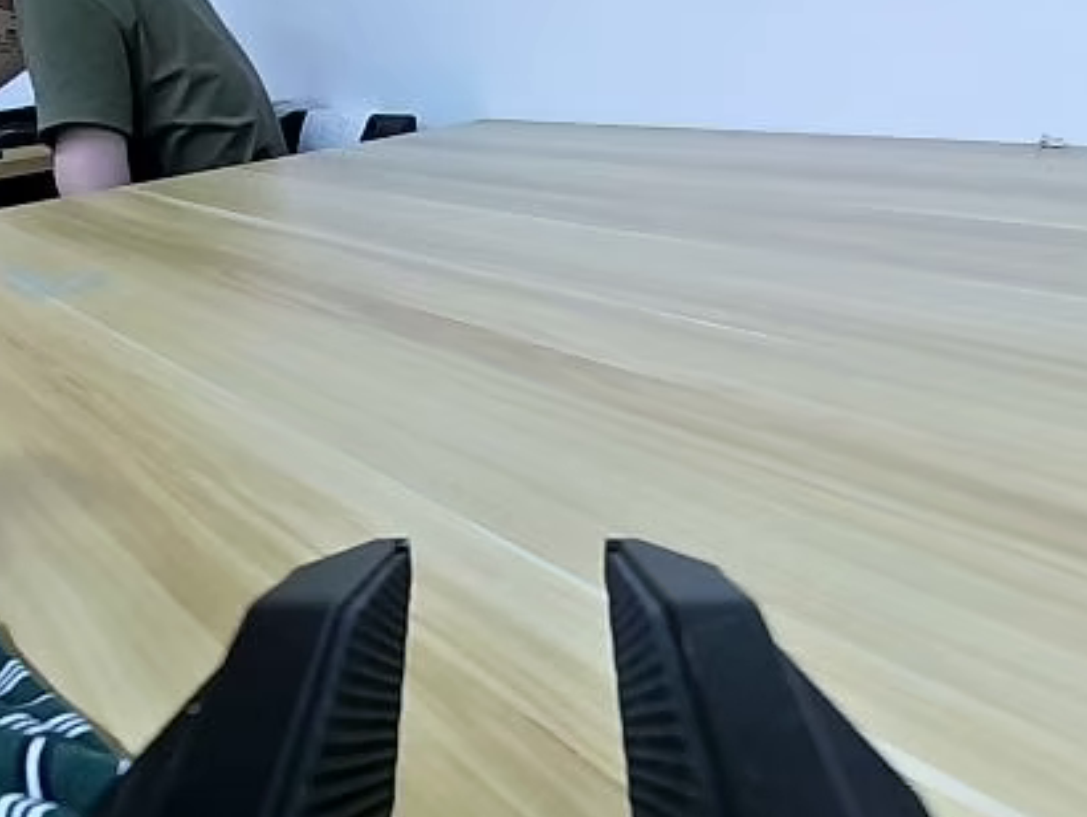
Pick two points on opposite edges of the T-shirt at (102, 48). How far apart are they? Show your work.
Physical size ≈ 23.8 cm
Edge pixels: (26, 64), (224, 24)
Size in pixels = √((224 - 26)² + (64 - 24)²) = 202 px
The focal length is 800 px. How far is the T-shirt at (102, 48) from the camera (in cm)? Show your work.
Distance from the camera = focal length × physical size / size in pixels = 800 × 23.8 / 202 = 94.3 cm
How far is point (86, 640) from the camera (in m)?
0.234
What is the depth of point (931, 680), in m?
0.195
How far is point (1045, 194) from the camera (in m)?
0.527
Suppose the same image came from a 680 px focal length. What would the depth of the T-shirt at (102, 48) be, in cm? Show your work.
Distance from the camera = focal length × physical size / size in pixels = 680 × 23.8 / 202 = 80.1 cm
